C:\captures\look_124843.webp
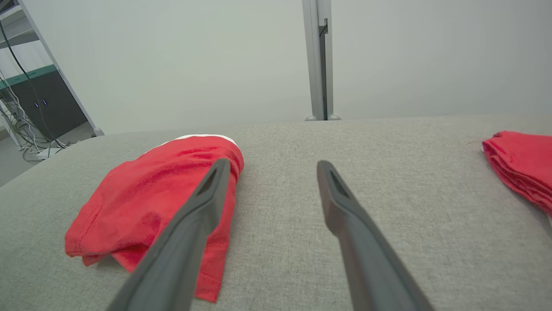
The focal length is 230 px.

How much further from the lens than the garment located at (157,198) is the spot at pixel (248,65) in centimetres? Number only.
47.6
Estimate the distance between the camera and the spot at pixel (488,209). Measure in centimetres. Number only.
18.6
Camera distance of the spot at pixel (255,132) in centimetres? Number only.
39.2
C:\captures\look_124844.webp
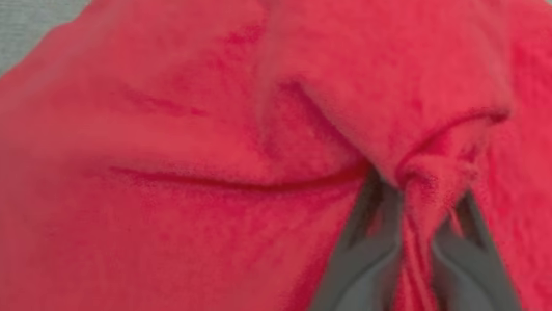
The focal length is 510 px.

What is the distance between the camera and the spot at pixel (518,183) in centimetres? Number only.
13.7
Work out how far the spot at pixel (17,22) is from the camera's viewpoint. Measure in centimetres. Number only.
20.6
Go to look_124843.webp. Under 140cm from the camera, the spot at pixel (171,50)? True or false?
true
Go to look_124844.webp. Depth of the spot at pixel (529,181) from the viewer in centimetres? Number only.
13.7
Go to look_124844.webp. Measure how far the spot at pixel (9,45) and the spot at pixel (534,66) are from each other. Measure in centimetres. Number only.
18.1
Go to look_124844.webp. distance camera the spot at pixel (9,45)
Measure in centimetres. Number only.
20.1
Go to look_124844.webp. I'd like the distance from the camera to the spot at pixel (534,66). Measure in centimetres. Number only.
15.9
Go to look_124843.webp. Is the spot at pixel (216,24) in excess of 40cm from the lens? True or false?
true
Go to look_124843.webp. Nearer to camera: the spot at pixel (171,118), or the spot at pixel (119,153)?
spot at pixel (119,153)
